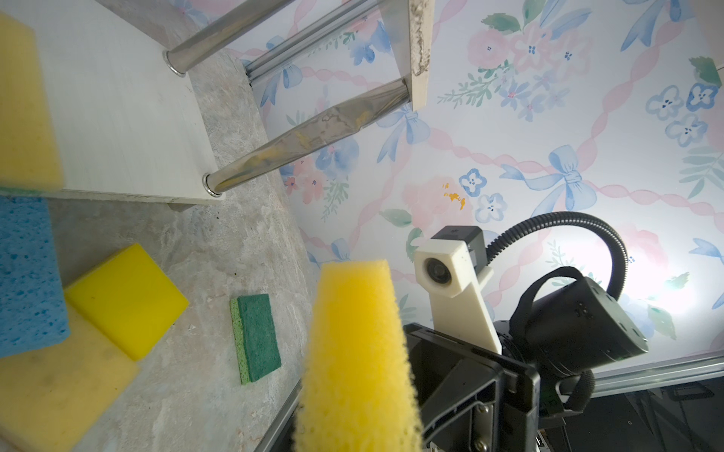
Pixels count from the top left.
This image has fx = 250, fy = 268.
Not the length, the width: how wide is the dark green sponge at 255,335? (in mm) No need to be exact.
66 mm
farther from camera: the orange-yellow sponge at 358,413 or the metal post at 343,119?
The metal post
